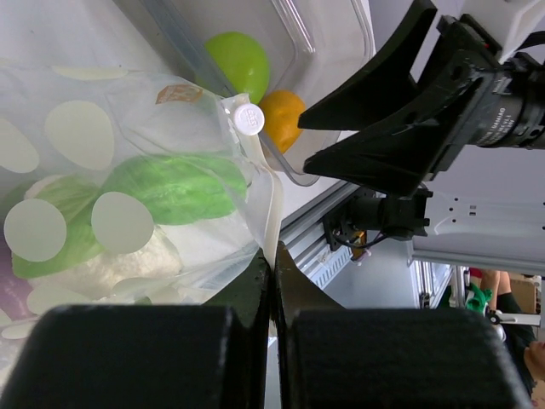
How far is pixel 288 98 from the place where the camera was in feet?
1.40

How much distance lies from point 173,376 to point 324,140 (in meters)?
0.43

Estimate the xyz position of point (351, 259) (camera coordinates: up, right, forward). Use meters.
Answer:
(-0.111, 0.154, 0.656)

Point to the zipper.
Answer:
(272, 209)

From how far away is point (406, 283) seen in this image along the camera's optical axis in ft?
2.96

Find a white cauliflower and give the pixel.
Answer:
(120, 265)

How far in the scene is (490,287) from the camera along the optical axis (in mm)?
1467

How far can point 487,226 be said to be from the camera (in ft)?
1.57

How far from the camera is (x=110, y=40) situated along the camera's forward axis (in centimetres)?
29.9

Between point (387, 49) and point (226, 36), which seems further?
point (226, 36)

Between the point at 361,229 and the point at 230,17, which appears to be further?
the point at 361,229

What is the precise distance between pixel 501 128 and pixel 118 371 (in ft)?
0.83

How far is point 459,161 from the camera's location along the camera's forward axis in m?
0.78

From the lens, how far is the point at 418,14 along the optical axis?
0.700 feet

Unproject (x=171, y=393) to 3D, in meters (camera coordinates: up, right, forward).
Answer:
(-0.017, -0.009, 0.030)

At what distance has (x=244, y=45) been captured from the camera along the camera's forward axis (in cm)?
31.7

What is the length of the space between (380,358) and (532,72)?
9.69 inches

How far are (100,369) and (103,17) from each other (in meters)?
0.34

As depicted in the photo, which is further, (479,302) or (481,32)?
(479,302)
